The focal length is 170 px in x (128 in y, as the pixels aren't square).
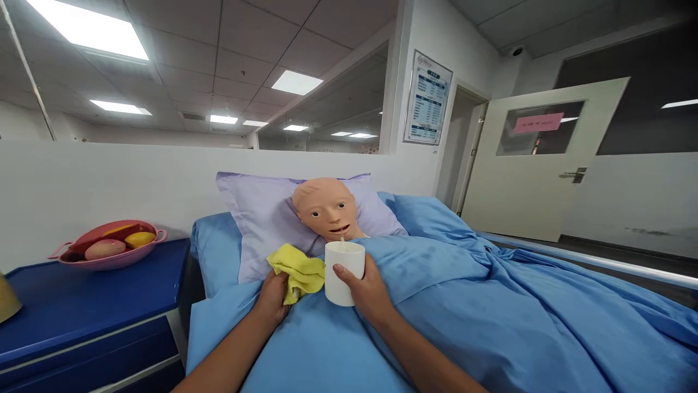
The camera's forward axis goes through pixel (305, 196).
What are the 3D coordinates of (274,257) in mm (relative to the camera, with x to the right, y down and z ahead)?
(-68, 177, 370)

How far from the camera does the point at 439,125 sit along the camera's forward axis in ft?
5.001

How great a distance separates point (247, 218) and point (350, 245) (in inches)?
11.35

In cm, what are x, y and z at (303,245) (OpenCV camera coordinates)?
(-0.5, 16.8, 43.8)

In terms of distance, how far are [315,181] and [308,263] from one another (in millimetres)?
252

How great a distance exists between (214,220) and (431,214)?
75.7 cm

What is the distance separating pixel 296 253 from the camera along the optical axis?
0.371 m

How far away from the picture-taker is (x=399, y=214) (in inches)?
27.69

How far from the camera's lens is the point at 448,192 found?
2.588 m

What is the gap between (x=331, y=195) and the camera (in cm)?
42.8

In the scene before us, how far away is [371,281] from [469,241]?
481 mm

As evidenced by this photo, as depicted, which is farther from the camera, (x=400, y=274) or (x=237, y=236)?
(x=237, y=236)

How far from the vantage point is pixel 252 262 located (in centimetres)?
40.4

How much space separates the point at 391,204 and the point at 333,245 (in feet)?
1.994

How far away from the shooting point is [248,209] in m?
0.468

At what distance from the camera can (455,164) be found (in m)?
2.507

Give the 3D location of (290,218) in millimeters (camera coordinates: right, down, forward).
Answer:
(-42, 83, 465)

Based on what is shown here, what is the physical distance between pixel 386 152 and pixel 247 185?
4.189 ft

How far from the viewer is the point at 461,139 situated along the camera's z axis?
2.207 meters
